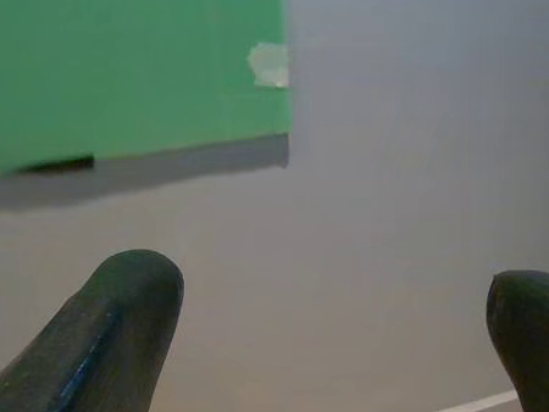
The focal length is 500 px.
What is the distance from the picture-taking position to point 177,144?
21.77 inches

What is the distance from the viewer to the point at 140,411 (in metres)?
0.080

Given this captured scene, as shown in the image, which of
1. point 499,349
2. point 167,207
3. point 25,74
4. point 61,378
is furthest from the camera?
point 167,207

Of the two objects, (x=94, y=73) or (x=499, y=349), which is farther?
(x=94, y=73)

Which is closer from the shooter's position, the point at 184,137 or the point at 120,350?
the point at 120,350

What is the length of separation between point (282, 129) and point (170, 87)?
0.133 m

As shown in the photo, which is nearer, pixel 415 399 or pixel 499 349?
pixel 499 349

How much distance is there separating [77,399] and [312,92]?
0.547 meters

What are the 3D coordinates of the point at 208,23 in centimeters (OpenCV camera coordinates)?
(-6.7, -18.4, 51.7)

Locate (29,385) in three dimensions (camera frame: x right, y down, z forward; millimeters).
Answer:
(-30, 22, 60)

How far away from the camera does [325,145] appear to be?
2.001 ft

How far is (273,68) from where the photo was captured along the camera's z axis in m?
0.549

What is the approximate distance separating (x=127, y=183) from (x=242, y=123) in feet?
0.476

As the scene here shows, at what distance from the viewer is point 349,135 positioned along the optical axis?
61.3cm

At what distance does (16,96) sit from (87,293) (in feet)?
1.617

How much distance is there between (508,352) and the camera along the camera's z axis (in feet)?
0.299

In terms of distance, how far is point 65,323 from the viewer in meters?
0.070

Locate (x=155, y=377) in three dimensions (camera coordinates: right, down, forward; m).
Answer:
(-0.022, 0.032, 0.090)

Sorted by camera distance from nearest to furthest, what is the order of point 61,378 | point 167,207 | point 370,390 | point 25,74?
point 61,378
point 25,74
point 167,207
point 370,390

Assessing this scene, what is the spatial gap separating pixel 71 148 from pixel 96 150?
2.5 cm

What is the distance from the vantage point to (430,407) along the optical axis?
856 mm

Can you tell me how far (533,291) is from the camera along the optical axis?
0.083m

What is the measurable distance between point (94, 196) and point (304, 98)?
0.262m
